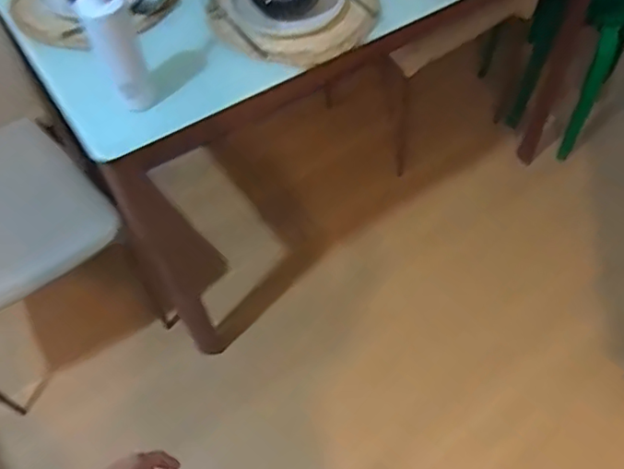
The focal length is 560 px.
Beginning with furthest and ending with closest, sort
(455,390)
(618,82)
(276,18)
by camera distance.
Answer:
(618,82), (455,390), (276,18)

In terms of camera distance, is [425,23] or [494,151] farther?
[494,151]

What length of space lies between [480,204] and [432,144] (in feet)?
0.795

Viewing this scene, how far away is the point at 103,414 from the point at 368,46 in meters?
1.054

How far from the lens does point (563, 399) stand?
3.977 ft

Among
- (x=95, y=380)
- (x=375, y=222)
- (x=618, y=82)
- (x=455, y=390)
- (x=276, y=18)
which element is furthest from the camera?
(x=618, y=82)

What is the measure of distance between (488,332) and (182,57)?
35.32 inches

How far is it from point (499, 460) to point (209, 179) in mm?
1024

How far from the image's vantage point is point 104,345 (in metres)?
1.543

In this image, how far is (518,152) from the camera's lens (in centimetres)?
168.6

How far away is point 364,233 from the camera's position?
60.83 inches

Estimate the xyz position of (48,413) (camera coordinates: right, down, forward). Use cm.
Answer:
(-62.9, 42.9, 136.3)

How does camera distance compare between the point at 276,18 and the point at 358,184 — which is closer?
the point at 276,18

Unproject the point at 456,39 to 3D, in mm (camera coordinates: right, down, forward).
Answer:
(347, -464, 1334)

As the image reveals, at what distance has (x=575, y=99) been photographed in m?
1.570

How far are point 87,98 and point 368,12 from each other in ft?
1.558

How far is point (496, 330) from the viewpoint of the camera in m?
1.305

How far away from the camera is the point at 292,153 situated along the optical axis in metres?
1.609

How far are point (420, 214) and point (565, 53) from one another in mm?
577

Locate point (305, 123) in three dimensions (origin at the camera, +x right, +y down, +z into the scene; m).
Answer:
(-0.016, -0.324, 1.650)

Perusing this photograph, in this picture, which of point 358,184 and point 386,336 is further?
point 358,184

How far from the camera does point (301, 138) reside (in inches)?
64.06

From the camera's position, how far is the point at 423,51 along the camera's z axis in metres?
1.294
